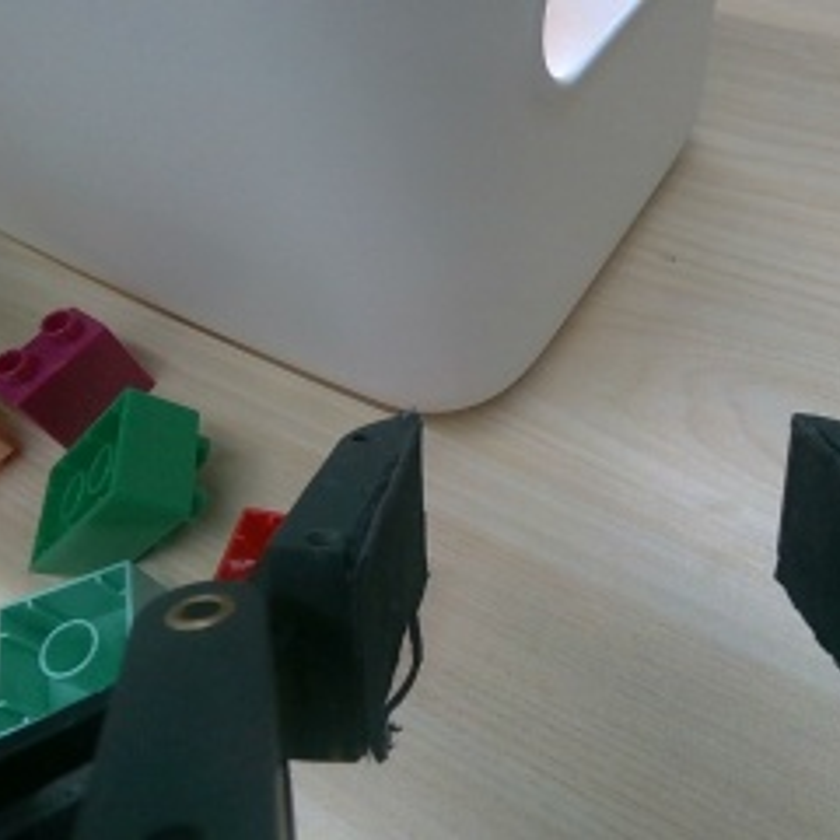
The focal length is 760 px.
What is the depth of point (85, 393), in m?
0.218
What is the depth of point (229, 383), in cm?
23.4
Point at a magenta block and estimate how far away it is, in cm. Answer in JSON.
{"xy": [57, 376], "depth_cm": 20.8}
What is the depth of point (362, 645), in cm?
7.3
